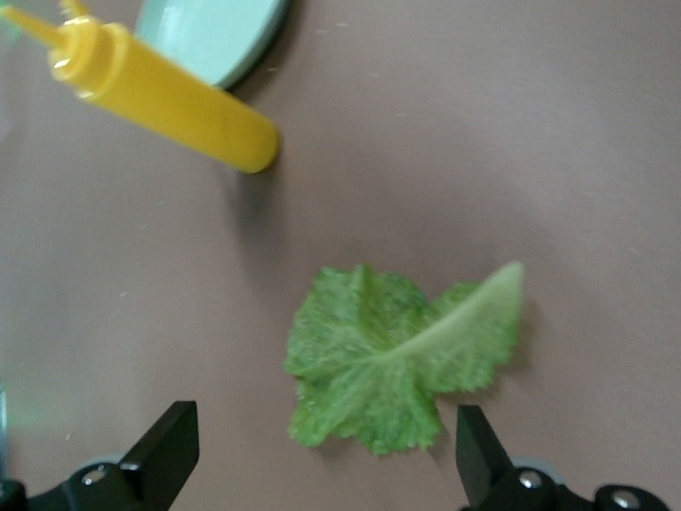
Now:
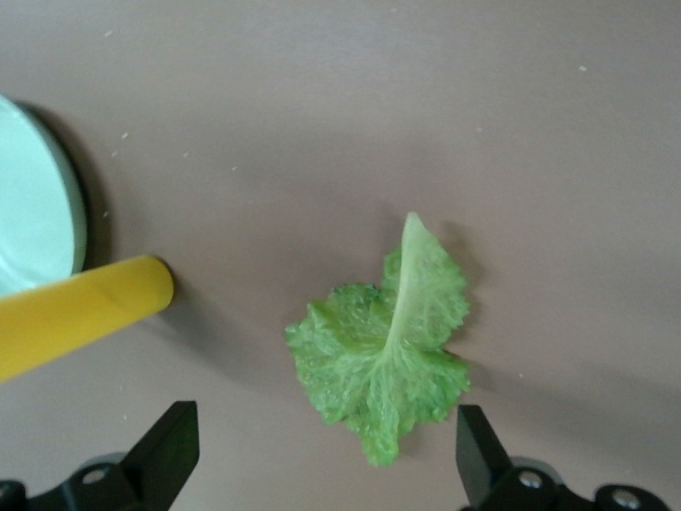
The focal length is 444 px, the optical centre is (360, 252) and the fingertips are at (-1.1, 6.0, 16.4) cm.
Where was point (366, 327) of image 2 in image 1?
[387, 323]
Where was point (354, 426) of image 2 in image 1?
[301, 392]
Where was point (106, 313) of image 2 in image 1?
[210, 135]
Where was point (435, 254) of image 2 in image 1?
[507, 314]
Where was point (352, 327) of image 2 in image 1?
[376, 313]
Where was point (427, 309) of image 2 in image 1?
[454, 352]
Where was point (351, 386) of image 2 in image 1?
[331, 358]
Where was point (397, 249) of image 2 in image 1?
[472, 284]
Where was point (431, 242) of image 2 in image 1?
[512, 301]
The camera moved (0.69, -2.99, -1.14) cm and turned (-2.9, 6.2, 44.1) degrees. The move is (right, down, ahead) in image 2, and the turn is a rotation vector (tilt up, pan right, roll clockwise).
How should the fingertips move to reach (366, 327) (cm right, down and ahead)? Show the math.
Match in image 1: (387, 323)
Lens distortion: small
Without the rotation = (387, 323) rotated by (2.9, -6.2, -44.1) degrees = (377, 281)
Disparity in y = 281 - 327 = -46 px
Pixels from centre = 281 - 252 = 29 px
Depth = (focal length · move down - pixels from centre · move ahead) / disparity = (444 · (-2.99) - 29 · (-1.14)) / (-46) = (-1327.56 - (-33.06)) / (-46) = -1294.5 / (-46) = 28.1 cm
Right of the camera = (x - centre x) · depth / focal length = (366 - 360) · 28.1 / 444 = 0.4 cm
Down from the camera = (y - centre y) · depth / focal length = (327 - 252) · 28.1 / 444 = 4.7 cm
From the fingertips = (right, down, depth) - fingertips = (0.4, 4.7, 28.1) - (-1.1, 6.0, 16.4) = (1.5, -1.3, 11.7) cm
Would closing now pinch that exact spot? no
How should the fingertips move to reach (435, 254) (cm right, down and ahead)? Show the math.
Match in image 1: (507, 314)
Lens distortion: small
Without the rotation = (507, 314) rotated by (2.9, -6.2, -44.1) degrees = (453, 193)
Disparity in y = 193 - 254 = -61 px
Pixels from centre = 193 - 252 = -59 px
Depth = (focal length · move down - pixels from centre · move ahead) / disparity = (444 · (-2.99) - (-59) · (-1.14)) / (-61) = (-1327.56 - 67.26) / (-61) = -1394.82 / (-61) = 22.9 cm
Right of the camera = (x - centre x) · depth / focal length = (435 - 360) · 22.9 / 444 = 3.9 cm
Down from the camera = (y - centre y) · depth / focal length = (254 - 252) · 22.9 / 444 = 0.1 cm
From the fingertips = (right, down, depth) - fingertips = (3.9, 0.1, 22.9) - (-1.1, 6.0, 16.4) = (5.0, -5.9, 6.5) cm
Would closing now pinch that exact spot? no
